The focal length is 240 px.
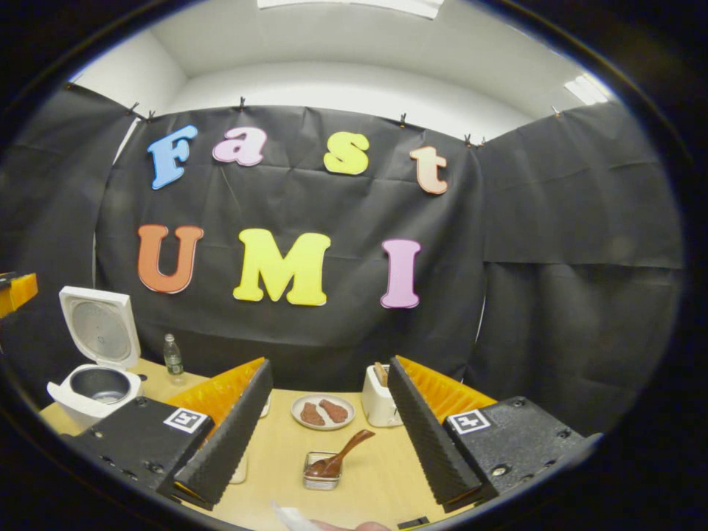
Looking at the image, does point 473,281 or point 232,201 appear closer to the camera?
point 232,201

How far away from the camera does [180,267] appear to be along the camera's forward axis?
748mm

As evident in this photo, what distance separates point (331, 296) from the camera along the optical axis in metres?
0.897

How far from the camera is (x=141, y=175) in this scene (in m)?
0.665

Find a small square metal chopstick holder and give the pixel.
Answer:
(323, 481)

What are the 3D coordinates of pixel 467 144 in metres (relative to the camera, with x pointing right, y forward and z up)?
(0.699, 1.140, 0.815)

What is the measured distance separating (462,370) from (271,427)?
0.927 metres

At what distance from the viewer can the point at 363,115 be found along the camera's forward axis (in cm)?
101.0

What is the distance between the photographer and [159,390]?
19.19 inches

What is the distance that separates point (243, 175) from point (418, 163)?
812mm

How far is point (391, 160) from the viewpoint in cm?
101.5

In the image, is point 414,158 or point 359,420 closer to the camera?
point 359,420

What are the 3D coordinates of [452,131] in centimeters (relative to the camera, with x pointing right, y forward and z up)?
(62.0, 113.8, 91.4)

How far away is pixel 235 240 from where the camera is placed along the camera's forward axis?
82.6 centimetres

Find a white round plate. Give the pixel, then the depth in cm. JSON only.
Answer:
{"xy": [321, 411], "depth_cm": 60.8}

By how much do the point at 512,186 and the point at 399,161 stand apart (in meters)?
0.583

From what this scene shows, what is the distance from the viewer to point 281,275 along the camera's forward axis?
2.840 feet

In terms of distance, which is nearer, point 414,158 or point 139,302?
point 139,302

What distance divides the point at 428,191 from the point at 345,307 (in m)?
0.707
